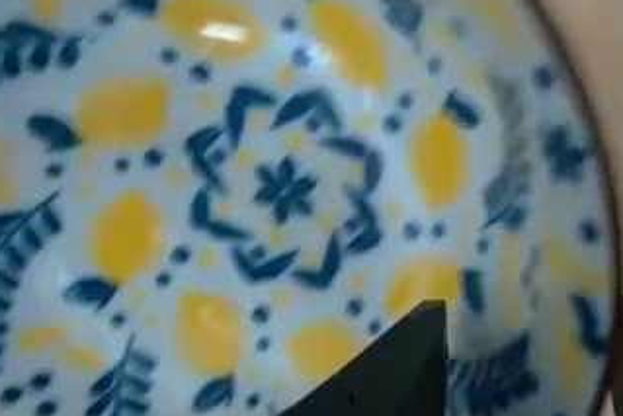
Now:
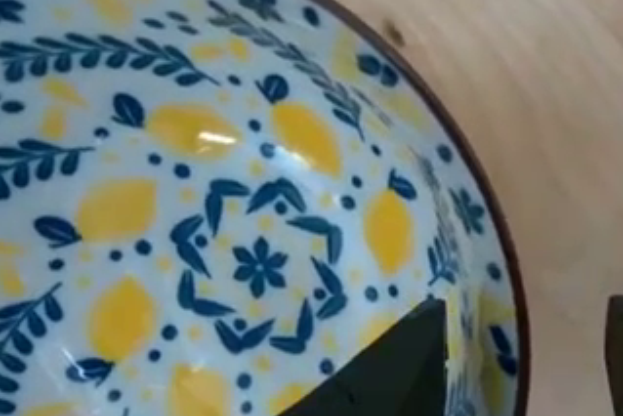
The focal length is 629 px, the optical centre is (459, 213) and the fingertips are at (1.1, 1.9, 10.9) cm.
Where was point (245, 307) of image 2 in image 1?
[265, 234]
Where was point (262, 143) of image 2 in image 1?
[297, 46]
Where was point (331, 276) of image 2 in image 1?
[365, 207]
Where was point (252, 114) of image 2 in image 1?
[287, 9]
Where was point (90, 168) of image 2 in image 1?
[92, 61]
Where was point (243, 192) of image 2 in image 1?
[269, 102]
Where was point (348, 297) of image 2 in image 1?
[383, 233]
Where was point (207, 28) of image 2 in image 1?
out of view
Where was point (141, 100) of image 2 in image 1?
out of view
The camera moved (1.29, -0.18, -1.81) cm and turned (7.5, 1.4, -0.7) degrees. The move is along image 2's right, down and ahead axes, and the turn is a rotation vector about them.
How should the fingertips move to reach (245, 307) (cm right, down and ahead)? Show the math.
In image 1: (265, 234)
Lens distortion: small
Without the rotation = (265, 234) rotated by (-7.5, -1.4, 0.7) degrees = (245, 315)
Parallax in y = 315 - 307 = 8 px, too small to triangulate
Estimated depth ≈ 14.7 cm
Right of the camera = (x - centre x) · depth / focal length = (245 - 459) · 14.7 / 629 = -5.0 cm
Down from the camera = (y - centre y) · depth / focal length = (307 - 213) · 14.7 / 629 = 2.2 cm
Offset = (right, down, depth) - fingertips = (-5.0, 2.2, 14.7) - (1.1, 1.9, 10.9) = (-6.1, 0.3, 3.8) cm
Between the fingers? no
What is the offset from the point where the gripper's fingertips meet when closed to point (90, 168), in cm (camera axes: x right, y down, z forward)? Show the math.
In image 1: (92, 61)
Lens distortion: too large to triangulate
Estimated depth ≈ 13.7 cm
Right of the camera = (x - centre x) · depth / focal length = (90 - 459) · 13.7 / 629 = -8.0 cm
Down from the camera = (y - centre y) · depth / focal length = (168 - 213) · 13.7 / 629 = -1.0 cm
Offset = (right, down, depth) - fingertips = (-8.0, -1.0, 13.7) - (1.1, 1.9, 10.9) = (-9.1, -2.9, 2.8) cm
Between the fingers? no
